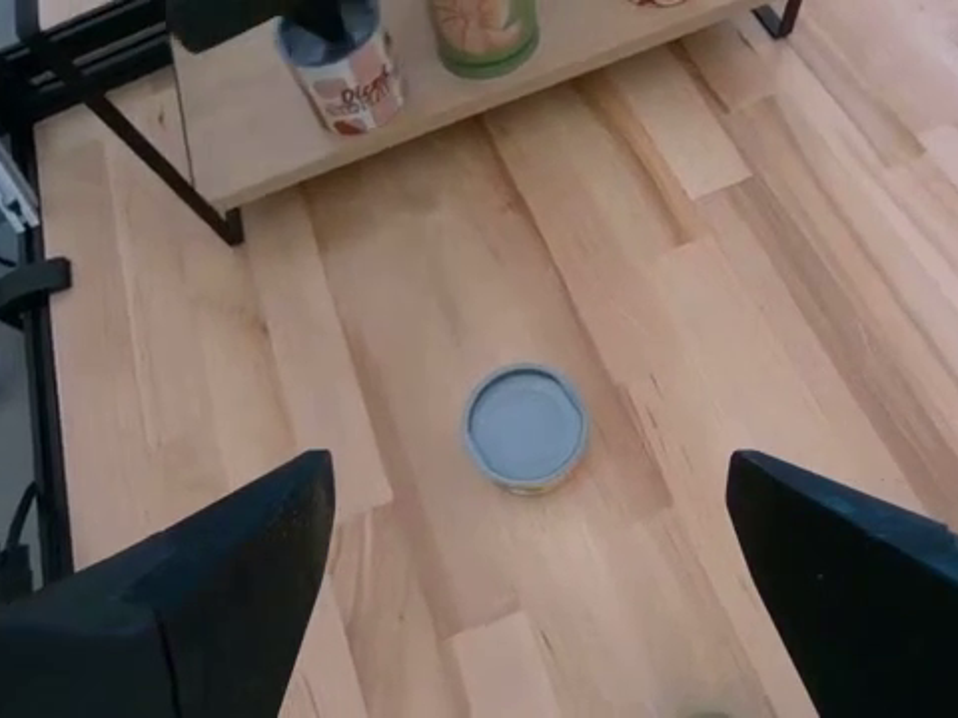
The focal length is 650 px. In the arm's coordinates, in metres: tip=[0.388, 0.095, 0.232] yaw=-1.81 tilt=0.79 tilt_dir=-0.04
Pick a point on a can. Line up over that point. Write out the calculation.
Can: at (527, 427)
Going straight down, the gripper lands at: (592, 587)
Offset right in the picture ≈ -0.027 m
Offset up in the picture ≈ 0.077 m
Picture right, in the arm's axes = (cos(yaw), sin(yaw)) = (cos(-1.81), sin(-1.81)) = (-0.237, -0.972)
Picture up, in the arm's axes = (-sin(yaw), cos(yaw)) = (0.972, -0.237)
Move = offset right × picture right + offset up × picture up = -0.027 × (-0.237, -0.972) + 0.077 × (0.972, -0.237) = (0.081, 0.008) m
Target = tip + move = (0.388, 0.095) + (0.081, 0.008) = (0.469, 0.103) m
Distance to move = √(0.081² + 0.008²) = 0.081 m
Lined up before the move (within 0.02 m)? 0.081 ≥ 0.02, so no
